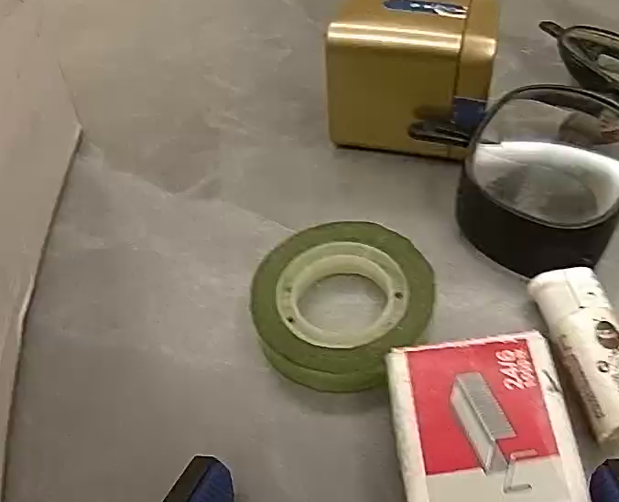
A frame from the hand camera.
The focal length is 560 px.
Q: distance between point column 371, row 343 and the red-and-white staple box located at column 502, row 500? Tell me briefly. -> Roughly 5.1cm in a straight line.
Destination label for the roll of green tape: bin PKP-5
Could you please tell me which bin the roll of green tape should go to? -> The roll of green tape should go to bin PKP-5.
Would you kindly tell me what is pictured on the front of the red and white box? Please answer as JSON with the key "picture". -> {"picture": "a strip of staples with a single staple beside it"}
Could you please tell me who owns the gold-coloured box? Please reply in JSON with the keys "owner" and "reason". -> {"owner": null, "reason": "The photo can't show who owns the box, so I can't tell."}
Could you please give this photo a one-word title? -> Stationery
